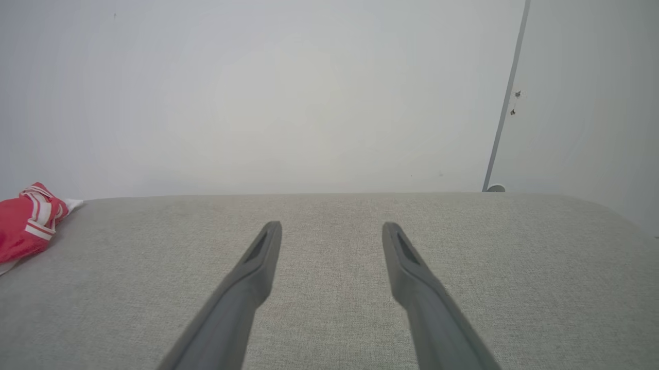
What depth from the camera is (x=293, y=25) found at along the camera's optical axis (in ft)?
1.56

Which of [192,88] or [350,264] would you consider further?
[192,88]

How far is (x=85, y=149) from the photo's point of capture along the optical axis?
0.65 m

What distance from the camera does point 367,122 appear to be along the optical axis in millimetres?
550

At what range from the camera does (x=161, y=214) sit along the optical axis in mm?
430

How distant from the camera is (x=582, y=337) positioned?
196 mm

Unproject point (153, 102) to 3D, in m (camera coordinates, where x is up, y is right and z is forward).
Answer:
(0.188, -0.399, 0.574)

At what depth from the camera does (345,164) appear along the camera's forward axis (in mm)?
600

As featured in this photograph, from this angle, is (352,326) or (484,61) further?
(484,61)

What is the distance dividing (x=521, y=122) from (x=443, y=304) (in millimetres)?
653

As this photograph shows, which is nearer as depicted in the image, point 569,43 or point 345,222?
point 345,222

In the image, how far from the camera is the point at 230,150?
2.007ft

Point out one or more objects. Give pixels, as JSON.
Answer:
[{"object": "garment", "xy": [25, 226]}]

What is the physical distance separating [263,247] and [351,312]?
172 millimetres

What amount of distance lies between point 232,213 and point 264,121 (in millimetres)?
247

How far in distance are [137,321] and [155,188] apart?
1.770 feet

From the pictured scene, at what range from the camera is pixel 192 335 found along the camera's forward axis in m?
0.06

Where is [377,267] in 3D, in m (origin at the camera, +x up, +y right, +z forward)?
(-0.089, 0.052, 0.276)
